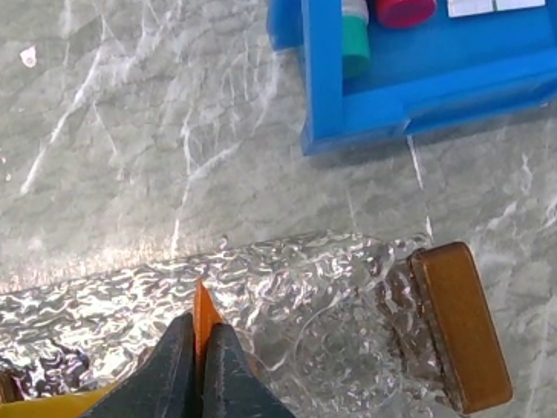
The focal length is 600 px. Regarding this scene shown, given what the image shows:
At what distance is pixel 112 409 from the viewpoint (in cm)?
8.6

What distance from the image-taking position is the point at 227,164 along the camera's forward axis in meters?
0.298

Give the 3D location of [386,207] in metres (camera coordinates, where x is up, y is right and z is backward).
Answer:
(0.000, 0.052, -0.300)

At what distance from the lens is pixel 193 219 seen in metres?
0.293

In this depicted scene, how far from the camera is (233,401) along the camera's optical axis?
0.090 m

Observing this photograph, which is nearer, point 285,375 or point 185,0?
point 285,375

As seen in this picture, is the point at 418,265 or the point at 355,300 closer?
the point at 418,265

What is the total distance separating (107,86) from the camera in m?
0.300

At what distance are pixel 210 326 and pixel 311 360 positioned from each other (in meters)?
0.160

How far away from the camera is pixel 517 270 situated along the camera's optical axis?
30.0cm

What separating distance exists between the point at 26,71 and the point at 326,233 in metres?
0.171

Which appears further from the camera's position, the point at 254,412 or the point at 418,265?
the point at 418,265

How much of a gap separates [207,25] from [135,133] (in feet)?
0.216

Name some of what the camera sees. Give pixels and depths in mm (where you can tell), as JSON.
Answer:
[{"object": "tray", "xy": [302, 294], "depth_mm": 288}, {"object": "orange toothpaste tube", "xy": [201, 310]}, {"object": "yellow toothpaste tube", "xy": [43, 414]}]

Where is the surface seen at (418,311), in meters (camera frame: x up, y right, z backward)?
(-0.038, 0.051, -0.221)

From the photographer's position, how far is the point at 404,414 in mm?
284

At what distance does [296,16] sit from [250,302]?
0.130 m

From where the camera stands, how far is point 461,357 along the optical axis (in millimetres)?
209
